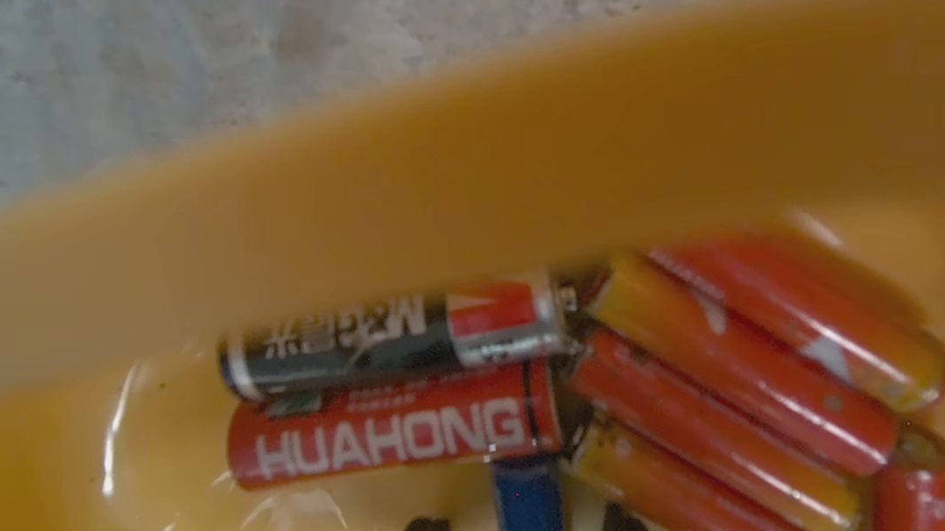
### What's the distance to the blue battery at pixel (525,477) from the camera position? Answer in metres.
~0.080 m

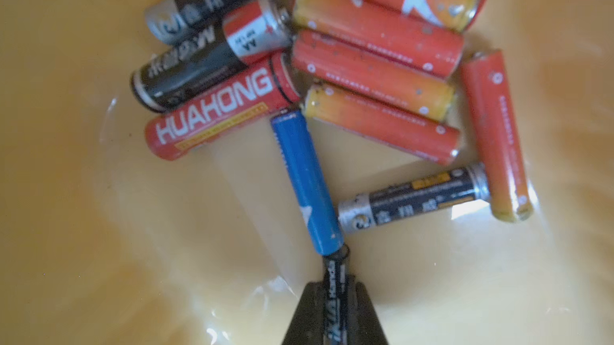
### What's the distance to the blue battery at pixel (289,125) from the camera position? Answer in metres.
~0.074 m

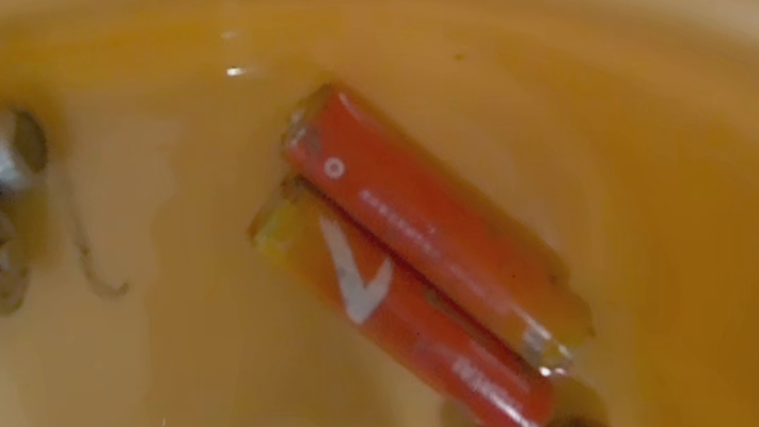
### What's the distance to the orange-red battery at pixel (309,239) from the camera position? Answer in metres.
~0.084 m

